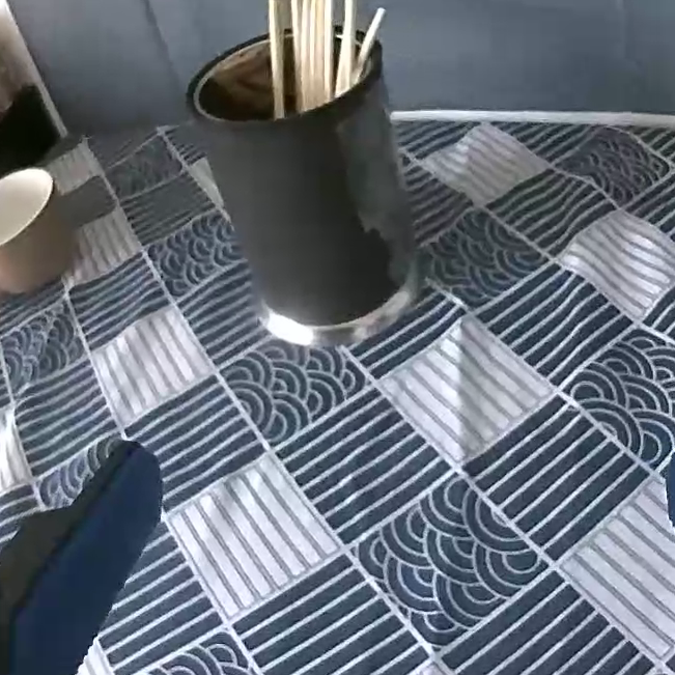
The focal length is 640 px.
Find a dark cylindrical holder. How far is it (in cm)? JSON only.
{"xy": [312, 190], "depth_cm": 32.1}
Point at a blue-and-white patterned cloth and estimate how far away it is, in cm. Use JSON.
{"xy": [410, 662], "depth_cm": 26.2}
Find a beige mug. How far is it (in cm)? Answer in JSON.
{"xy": [12, 241], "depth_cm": 41.8}
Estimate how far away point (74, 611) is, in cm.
7.6
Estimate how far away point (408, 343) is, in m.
0.393
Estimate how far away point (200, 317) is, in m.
0.428
